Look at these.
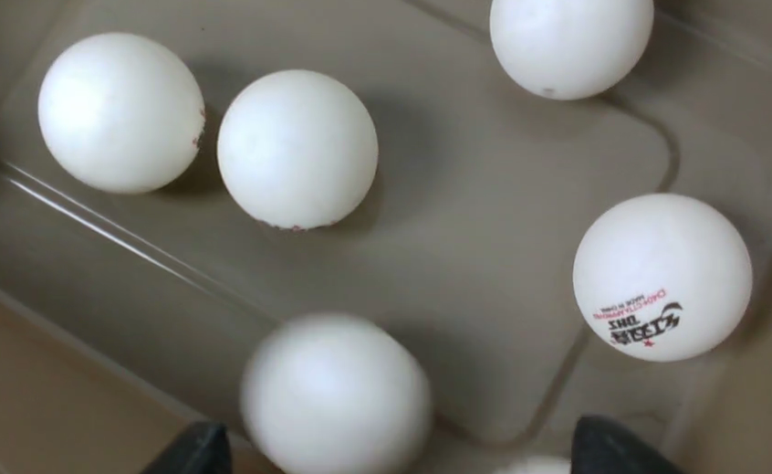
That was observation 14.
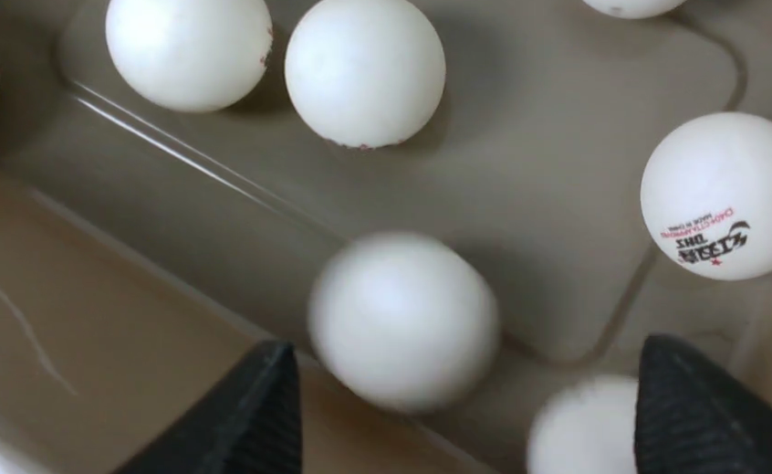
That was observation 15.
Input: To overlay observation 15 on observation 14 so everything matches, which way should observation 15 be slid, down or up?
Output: Down.
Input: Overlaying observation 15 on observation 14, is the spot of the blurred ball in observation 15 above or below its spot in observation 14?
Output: Above.
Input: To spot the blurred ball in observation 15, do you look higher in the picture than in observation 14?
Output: Yes.
